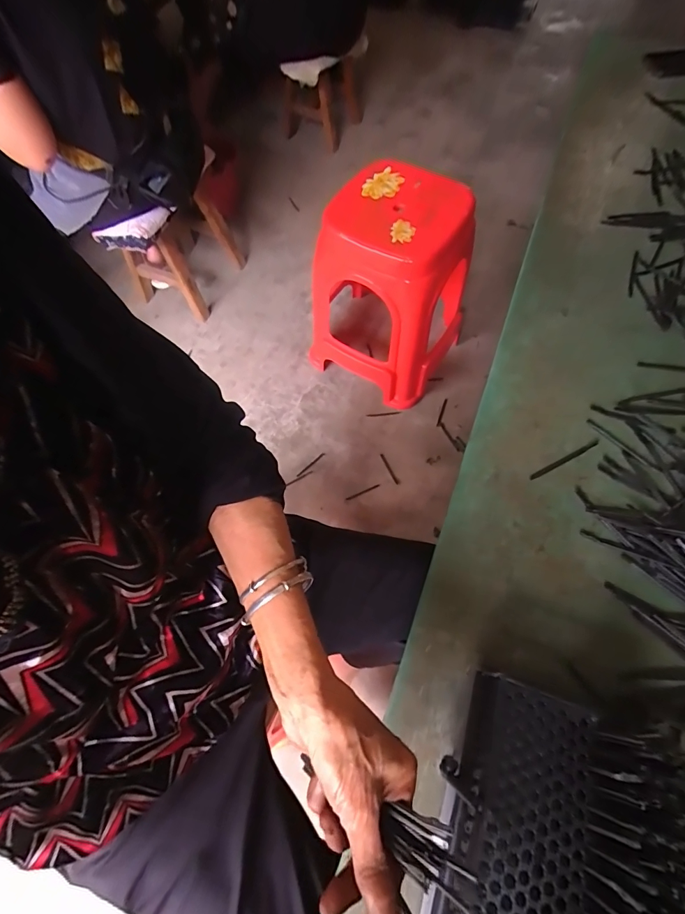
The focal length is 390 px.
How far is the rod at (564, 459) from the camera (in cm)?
47.4
